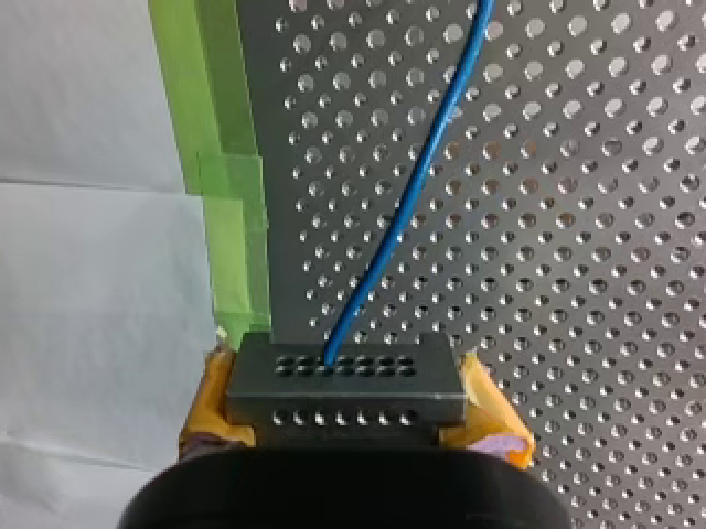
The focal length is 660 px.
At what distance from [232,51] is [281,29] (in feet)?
0.101

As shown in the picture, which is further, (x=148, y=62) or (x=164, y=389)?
(x=164, y=389)

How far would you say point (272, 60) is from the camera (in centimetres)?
36.7

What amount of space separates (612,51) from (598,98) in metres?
0.022

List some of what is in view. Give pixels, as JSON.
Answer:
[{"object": "grey connector", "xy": [345, 373]}, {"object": "blue cable", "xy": [418, 179]}]

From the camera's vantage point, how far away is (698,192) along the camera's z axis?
0.354 meters

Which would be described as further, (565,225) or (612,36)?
(565,225)

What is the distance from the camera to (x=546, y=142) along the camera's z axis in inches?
14.06

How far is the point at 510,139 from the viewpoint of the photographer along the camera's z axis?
360 mm

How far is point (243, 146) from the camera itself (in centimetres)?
39.1

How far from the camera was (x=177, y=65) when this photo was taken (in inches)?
14.89

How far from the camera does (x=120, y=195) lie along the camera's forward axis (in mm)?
422

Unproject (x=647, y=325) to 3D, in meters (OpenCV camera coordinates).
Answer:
(0.170, 0.035, 0.389)

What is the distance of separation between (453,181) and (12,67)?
274 millimetres

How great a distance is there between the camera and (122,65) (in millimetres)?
385

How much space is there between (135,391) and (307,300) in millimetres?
170

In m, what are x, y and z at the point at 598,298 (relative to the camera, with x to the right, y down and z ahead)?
(0.142, 0.020, 0.388)
